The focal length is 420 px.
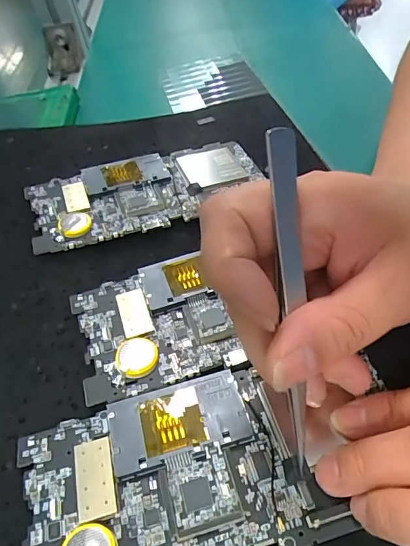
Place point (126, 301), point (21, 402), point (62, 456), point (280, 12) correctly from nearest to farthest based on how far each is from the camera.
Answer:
point (62, 456), point (21, 402), point (126, 301), point (280, 12)

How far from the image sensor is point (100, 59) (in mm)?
510

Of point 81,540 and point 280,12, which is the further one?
point 280,12

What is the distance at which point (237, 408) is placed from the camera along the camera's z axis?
178mm

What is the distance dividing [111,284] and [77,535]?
0.12 m

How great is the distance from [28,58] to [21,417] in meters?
1.10

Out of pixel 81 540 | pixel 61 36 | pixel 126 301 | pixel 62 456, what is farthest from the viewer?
pixel 61 36

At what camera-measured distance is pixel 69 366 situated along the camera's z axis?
20.9cm

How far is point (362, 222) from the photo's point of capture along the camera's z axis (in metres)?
0.14

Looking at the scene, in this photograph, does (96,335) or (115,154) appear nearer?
(96,335)

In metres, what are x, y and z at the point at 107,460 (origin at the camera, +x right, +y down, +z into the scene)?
(-0.039, 0.075, 0.167)

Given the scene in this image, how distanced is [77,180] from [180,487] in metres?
0.21

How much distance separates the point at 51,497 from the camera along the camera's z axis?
162 millimetres

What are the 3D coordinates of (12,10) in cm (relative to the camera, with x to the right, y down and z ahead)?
(-38.3, -52.1, 85.6)

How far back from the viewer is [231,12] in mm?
905

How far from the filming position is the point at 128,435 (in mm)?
174

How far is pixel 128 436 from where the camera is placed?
174 millimetres

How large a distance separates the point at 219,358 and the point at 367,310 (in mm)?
81

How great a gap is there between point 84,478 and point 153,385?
47 millimetres

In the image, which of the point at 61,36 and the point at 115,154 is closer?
the point at 115,154

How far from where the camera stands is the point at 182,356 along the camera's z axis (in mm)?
200

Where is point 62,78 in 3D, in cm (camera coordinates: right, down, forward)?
(-15.8, -21.5, 47.6)
